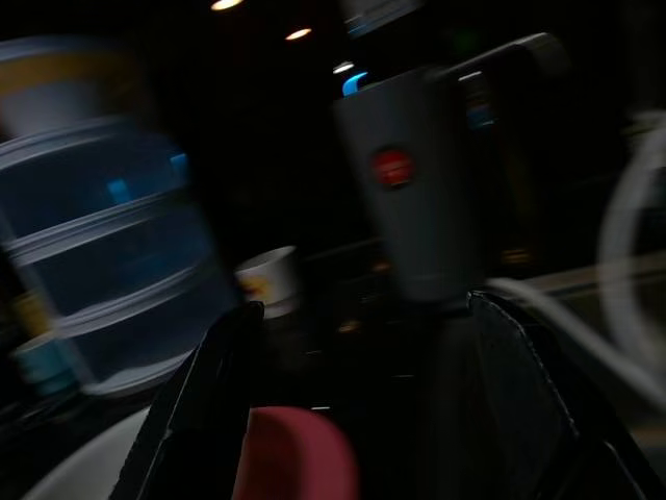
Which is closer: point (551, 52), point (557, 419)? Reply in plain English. Of point (551, 52) and point (557, 419), the one in front from the camera's view is point (557, 419).
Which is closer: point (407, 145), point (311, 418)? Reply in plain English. Of point (407, 145) and point (311, 418), the one in front from the camera's view is point (311, 418).
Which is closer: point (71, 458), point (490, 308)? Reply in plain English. Of point (71, 458) and point (490, 308), the one in front from the camera's view is point (490, 308).
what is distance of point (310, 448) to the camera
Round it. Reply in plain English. The estimated depth of point (310, 448) from the camera is 26cm.
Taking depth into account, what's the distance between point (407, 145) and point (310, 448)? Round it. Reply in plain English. distance from point (407, 145) to point (310, 448) is roughly 29cm
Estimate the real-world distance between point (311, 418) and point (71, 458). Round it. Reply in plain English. The actual distance between point (311, 418) and point (71, 458) is close to 18cm.
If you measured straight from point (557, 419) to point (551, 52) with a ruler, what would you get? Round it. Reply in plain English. Point (551, 52) lies at a distance from point (557, 419) of about 37cm.
